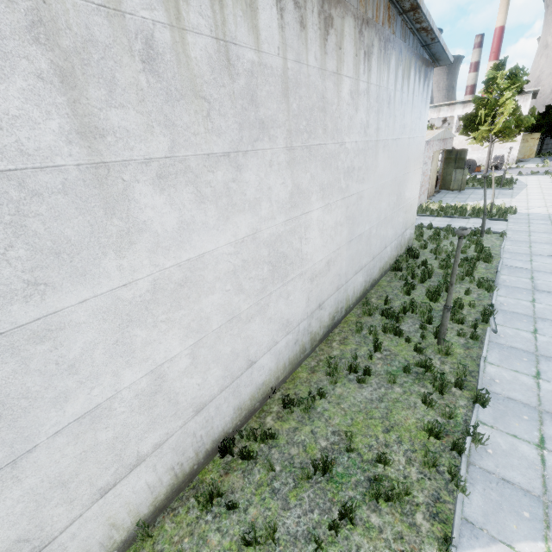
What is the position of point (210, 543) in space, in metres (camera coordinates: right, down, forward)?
(-0.99, 4.02, 4.14)

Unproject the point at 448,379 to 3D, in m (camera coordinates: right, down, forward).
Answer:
(4.07, 2.46, 6.53)

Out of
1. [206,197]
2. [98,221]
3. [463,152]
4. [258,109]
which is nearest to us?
[98,221]

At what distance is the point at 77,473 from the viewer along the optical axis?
11.0ft

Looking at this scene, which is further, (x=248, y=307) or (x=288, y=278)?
(x=288, y=278)

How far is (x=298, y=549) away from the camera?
157 inches

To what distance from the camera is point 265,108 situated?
4.61 meters

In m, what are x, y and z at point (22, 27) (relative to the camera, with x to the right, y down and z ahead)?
(-2.12, -2.08, 2.31)

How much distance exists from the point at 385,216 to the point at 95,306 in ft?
32.8

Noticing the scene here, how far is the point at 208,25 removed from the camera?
3561 millimetres

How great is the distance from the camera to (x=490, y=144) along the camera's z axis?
30.8 m

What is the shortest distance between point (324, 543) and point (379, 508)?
1002mm

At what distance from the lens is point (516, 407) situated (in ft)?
18.8

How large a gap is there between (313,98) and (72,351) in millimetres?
5915

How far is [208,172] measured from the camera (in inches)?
157

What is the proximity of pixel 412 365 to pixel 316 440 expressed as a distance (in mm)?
3253

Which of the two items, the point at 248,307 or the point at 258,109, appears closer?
the point at 258,109

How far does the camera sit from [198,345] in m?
4.48

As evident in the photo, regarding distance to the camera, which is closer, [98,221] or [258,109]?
[98,221]

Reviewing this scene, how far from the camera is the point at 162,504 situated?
14.9 feet

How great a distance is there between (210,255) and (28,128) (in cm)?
242

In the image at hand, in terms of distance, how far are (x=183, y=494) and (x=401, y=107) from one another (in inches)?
483

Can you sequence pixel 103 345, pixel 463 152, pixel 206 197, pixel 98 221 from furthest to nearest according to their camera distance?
pixel 463 152
pixel 206 197
pixel 103 345
pixel 98 221
